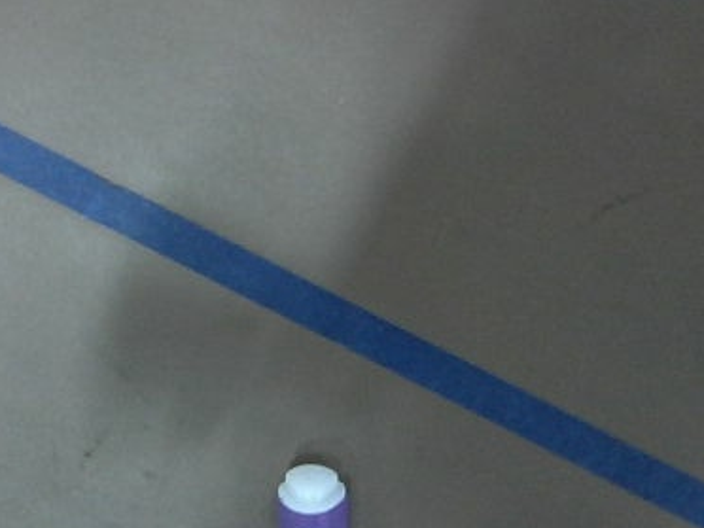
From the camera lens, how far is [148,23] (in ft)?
0.600

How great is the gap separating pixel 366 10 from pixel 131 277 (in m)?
0.078

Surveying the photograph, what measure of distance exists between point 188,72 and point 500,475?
0.116 meters

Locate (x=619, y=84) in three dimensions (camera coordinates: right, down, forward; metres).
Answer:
(0.056, -0.038, 0.190)

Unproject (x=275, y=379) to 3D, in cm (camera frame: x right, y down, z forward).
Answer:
(-1.8, 2.7, 20.1)

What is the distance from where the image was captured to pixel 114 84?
0.608 feet

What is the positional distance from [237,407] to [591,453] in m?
0.082

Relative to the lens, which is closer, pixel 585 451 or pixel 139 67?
pixel 139 67

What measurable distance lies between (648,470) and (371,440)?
0.208 ft

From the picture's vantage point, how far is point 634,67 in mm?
190

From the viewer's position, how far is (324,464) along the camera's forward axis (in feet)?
0.677

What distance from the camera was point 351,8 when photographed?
0.605 ft

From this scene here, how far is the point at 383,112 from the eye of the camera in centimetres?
18.9

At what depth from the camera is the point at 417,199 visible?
0.635 feet

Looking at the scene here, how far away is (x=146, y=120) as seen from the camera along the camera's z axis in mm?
187

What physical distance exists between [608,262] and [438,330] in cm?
4.0

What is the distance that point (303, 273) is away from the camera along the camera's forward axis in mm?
196

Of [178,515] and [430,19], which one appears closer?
[430,19]

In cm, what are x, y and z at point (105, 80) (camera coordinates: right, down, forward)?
(-5.3, -4.0, 18.5)

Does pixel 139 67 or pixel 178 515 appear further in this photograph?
pixel 178 515

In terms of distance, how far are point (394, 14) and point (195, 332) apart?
0.082 meters
